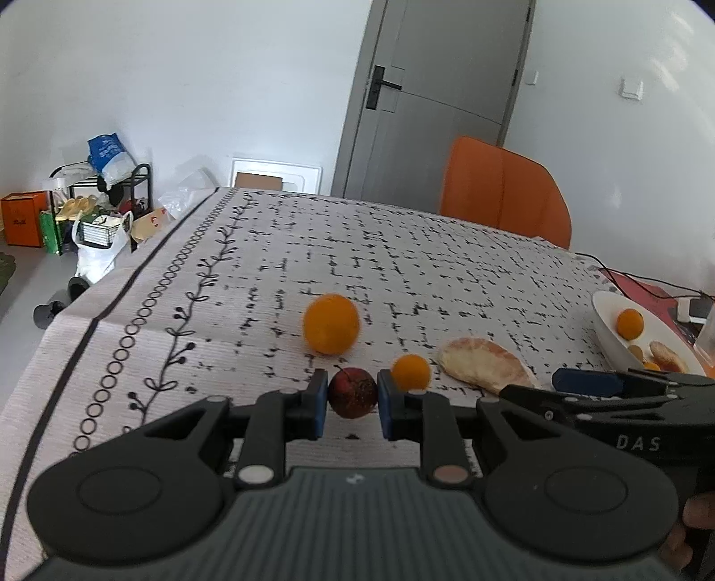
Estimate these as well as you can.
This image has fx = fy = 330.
Determine whether pixel x=527, y=163 is positioned farther from the camera than the patterned worktop at pixel x=402, y=268.
Yes.
Give me the depth of pixel x=485, y=35. (in inches) Leave out the unit.
49.6
Distance from camera: which is greater, pixel x=326, y=64 or pixel x=607, y=380?
pixel x=326, y=64
Would you say pixel x=330, y=29 lies more than 20 inches from where the camera is?
Yes.
Which has the larger distance to the camera, pixel x=446, y=548 or pixel x=497, y=107?
pixel x=497, y=107
